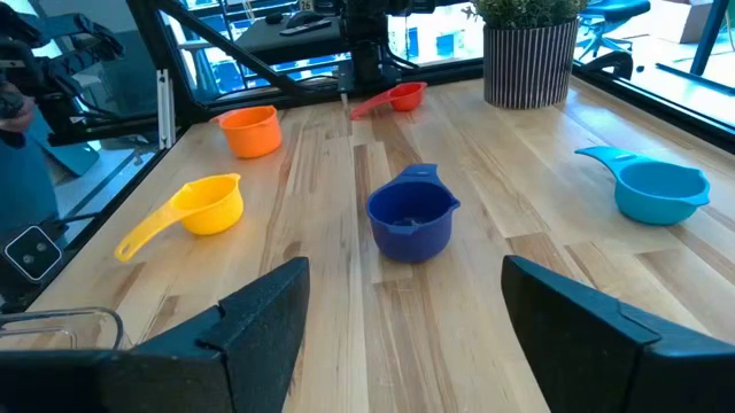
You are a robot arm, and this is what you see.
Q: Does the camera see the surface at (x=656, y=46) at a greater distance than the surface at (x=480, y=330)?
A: yes
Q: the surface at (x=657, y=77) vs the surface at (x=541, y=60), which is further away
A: the surface at (x=657, y=77)
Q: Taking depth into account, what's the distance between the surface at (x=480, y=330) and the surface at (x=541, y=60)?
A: 42.9 centimetres
